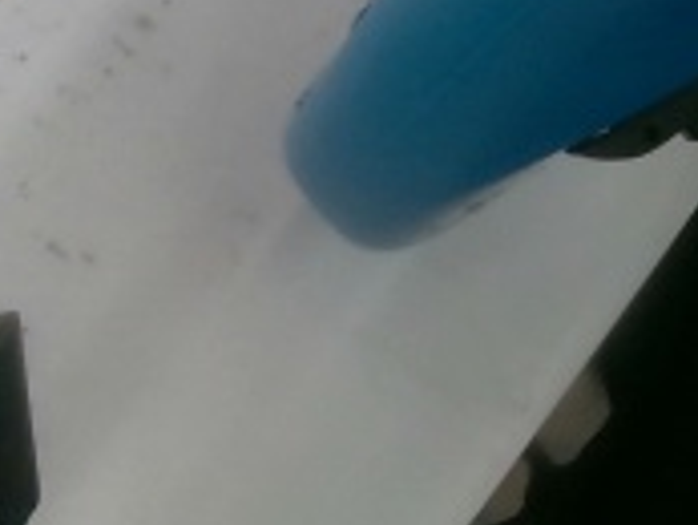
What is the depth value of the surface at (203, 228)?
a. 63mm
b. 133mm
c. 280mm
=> c
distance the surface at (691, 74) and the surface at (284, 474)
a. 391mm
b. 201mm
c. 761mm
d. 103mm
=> b
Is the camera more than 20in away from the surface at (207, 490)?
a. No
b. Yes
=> a
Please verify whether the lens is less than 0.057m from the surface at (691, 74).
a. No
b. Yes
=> a
